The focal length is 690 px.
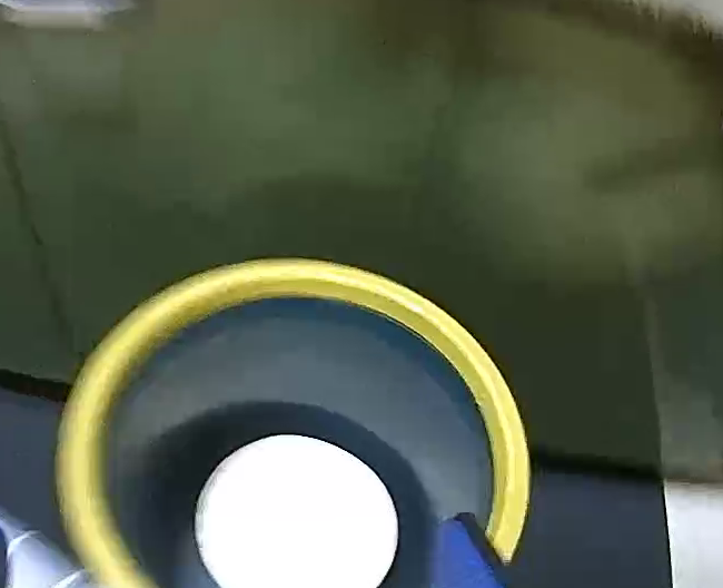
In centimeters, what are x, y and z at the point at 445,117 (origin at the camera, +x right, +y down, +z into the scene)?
(7.2, -14.4, 55.1)

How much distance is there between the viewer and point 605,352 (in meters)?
0.791

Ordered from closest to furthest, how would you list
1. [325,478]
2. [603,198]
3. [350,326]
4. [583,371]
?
1. [350,326]
2. [325,478]
3. [603,198]
4. [583,371]

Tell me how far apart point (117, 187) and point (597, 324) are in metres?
0.538

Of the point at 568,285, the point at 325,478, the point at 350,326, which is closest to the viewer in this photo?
the point at 350,326

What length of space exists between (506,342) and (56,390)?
26.55 inches

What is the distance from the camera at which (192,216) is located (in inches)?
25.95

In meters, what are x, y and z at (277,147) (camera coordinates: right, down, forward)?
(-0.070, -0.128, 0.587)

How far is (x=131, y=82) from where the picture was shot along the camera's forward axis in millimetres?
534

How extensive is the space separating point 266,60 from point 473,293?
1.099 feet

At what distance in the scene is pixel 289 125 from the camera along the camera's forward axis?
56.7cm

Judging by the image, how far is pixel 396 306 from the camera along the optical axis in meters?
0.397

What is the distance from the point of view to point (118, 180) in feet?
2.048

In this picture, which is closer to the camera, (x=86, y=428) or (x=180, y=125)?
(x=86, y=428)

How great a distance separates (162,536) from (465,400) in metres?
0.192

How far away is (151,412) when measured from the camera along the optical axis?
368 mm

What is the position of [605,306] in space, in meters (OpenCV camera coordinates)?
(0.272, 0.010, 0.727)

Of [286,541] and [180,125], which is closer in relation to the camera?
[286,541]

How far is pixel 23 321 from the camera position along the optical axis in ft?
2.700

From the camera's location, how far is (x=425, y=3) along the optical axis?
47.1cm

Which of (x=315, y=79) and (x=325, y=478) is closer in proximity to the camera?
(x=325, y=478)

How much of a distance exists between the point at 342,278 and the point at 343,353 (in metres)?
0.056

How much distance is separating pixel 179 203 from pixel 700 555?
3.262ft
